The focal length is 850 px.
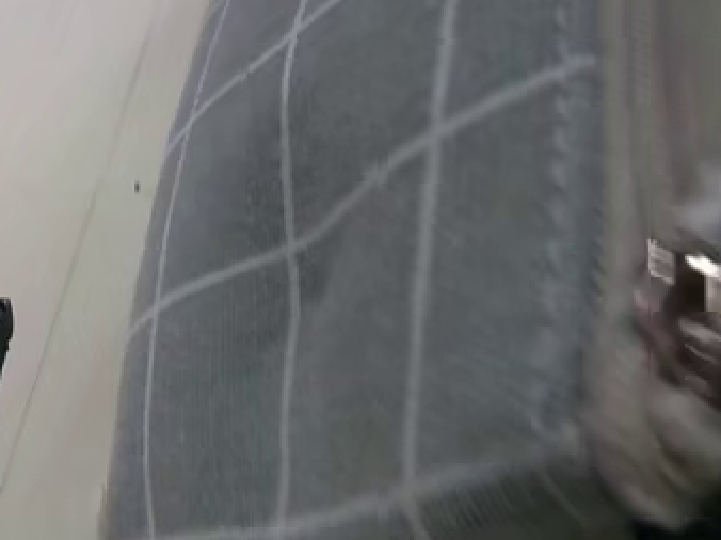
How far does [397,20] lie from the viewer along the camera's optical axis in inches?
3.93

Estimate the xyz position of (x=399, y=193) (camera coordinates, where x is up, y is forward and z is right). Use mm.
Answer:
(8, 86, 4)

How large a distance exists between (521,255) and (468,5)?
3.2cm

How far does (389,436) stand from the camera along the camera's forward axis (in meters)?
0.076

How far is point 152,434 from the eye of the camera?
11.9cm

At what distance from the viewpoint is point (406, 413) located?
75mm

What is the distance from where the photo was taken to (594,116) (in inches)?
2.74

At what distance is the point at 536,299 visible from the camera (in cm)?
6.6

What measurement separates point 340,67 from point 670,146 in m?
0.051

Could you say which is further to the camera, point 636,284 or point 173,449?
point 173,449

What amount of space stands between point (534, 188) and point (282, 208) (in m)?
0.050

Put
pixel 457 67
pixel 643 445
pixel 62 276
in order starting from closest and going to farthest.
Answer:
pixel 643 445, pixel 457 67, pixel 62 276

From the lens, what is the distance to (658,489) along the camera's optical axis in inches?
2.50

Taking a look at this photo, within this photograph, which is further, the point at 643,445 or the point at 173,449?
the point at 173,449

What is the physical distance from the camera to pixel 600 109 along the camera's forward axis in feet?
0.228

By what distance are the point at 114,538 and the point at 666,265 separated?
0.294 ft

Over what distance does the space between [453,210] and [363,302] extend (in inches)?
0.60

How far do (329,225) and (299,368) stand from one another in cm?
1.8

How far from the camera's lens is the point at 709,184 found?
6.7 cm

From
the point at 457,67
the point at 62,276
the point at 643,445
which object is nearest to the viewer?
the point at 643,445

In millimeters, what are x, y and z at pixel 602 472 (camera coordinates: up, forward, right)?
(-14, 62, 17)

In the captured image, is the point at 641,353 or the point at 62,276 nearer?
the point at 641,353

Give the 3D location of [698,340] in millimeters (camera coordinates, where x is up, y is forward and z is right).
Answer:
(-5, 63, 24)
